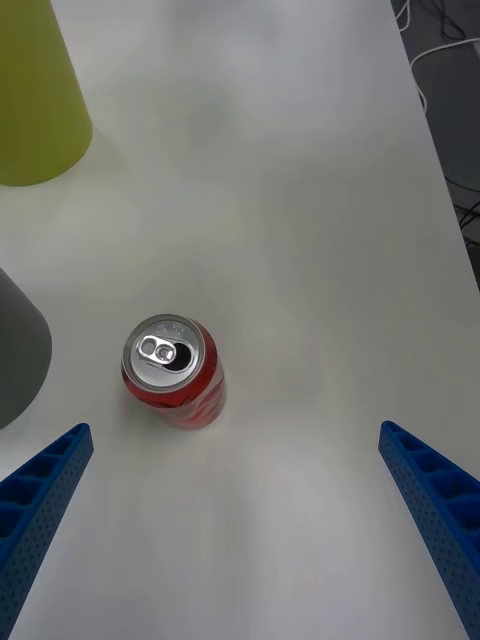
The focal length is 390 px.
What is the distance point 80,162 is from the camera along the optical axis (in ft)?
1.641

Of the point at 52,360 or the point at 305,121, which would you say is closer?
the point at 52,360

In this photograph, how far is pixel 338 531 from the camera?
0.321 meters

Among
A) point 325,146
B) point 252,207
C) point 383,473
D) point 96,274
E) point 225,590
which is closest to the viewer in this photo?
point 225,590

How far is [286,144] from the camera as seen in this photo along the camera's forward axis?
0.498 metres

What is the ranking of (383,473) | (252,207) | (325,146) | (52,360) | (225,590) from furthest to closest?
(325,146), (252,207), (52,360), (383,473), (225,590)

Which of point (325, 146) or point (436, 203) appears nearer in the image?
point (436, 203)

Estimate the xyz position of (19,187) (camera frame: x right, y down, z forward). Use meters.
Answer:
(-0.274, -0.168, 0.488)

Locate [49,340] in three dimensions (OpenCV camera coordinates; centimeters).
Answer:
(-19.1, 1.9, 39.5)

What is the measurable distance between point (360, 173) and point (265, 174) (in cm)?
11.5

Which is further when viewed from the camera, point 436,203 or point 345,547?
point 436,203

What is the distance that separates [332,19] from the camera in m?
0.601

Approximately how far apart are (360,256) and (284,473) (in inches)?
9.41

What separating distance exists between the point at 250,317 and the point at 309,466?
0.499ft

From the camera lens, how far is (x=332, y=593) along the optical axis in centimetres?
30.4

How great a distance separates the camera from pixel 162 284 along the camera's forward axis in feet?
1.382

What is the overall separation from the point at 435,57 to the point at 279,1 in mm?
1600

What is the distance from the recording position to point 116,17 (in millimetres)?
628

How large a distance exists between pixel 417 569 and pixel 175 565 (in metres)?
0.193

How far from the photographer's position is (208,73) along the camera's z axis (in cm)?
56.1

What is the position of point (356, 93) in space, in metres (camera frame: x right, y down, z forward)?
(0.161, -0.312, 0.532)

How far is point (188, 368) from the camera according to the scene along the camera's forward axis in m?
0.255

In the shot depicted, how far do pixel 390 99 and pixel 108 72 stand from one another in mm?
404
